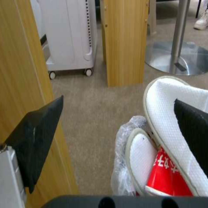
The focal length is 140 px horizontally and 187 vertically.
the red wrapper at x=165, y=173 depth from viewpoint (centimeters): 26.4
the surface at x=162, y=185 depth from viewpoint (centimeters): 25.5
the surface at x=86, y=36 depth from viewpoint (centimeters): 94.6
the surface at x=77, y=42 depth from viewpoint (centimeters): 96.8
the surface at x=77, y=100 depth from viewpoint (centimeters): 87.3
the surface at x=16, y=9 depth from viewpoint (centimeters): 13.4
